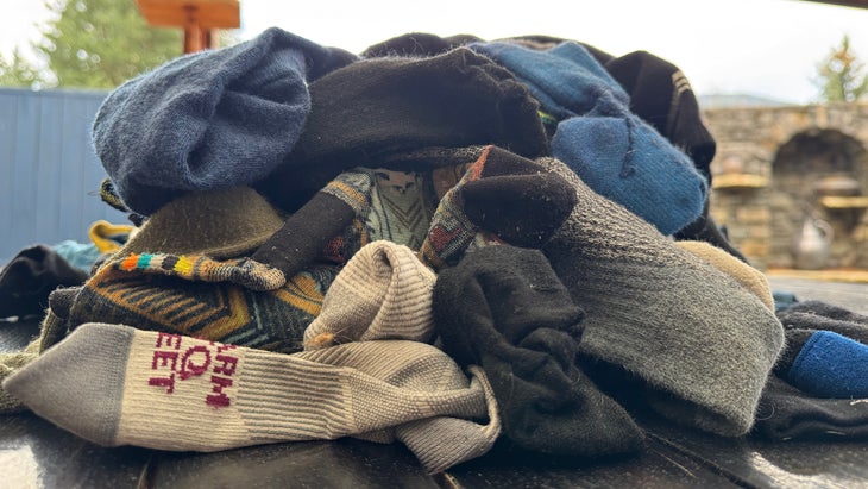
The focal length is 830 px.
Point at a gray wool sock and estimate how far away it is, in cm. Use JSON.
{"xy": [664, 315], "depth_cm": 60.0}
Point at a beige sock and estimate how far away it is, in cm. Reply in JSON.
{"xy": [376, 299], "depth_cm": 56.7}
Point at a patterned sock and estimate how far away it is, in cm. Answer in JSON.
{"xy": [236, 388], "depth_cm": 53.0}
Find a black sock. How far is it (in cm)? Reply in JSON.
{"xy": [529, 352], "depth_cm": 51.3}
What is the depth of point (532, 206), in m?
0.62
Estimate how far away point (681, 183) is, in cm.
77.4
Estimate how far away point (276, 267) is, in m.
0.61
